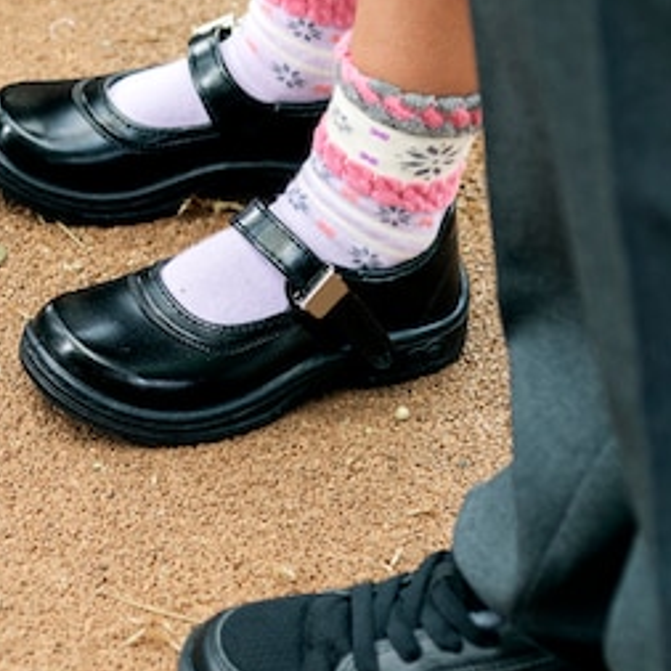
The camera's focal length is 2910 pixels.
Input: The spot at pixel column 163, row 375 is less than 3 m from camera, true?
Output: Yes
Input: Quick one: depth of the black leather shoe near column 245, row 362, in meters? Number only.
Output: 1.46
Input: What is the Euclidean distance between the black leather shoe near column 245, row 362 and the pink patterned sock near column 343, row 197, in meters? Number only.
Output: 0.10
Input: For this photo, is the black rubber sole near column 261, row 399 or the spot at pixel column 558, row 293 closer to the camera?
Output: spot at pixel column 558, row 293
